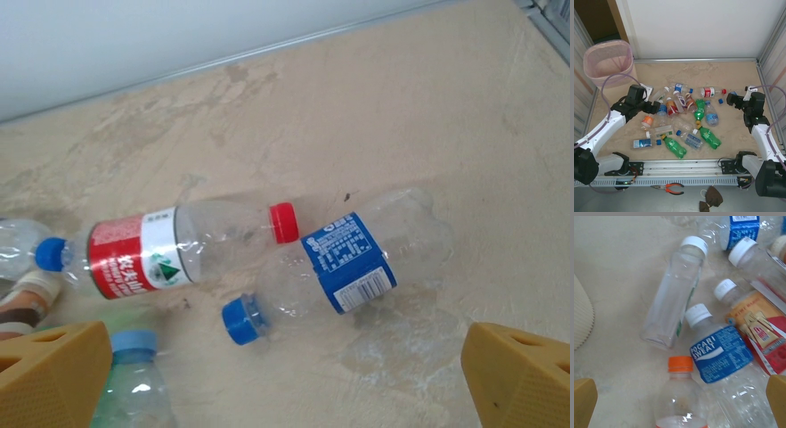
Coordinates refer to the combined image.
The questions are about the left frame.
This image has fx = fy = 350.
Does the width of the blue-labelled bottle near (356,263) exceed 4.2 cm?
yes
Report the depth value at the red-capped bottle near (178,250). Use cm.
25.0
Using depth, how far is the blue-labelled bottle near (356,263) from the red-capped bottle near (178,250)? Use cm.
12.5
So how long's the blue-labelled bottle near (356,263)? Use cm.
15.5
